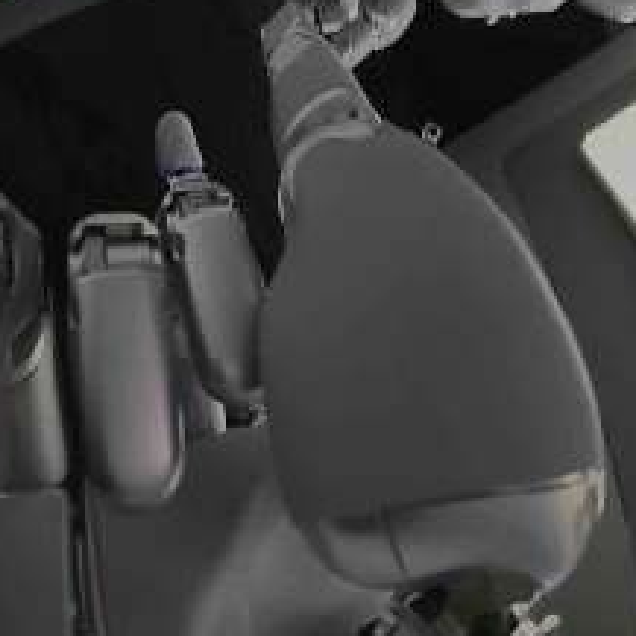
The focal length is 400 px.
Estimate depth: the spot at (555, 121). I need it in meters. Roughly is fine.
About 2.24 m
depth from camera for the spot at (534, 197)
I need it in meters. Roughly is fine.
About 2.05 m
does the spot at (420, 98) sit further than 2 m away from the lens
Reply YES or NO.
YES
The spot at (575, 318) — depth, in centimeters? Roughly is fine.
About 152 cm
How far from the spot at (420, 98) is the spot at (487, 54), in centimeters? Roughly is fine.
About 60 cm
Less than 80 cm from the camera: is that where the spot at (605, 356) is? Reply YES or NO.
NO
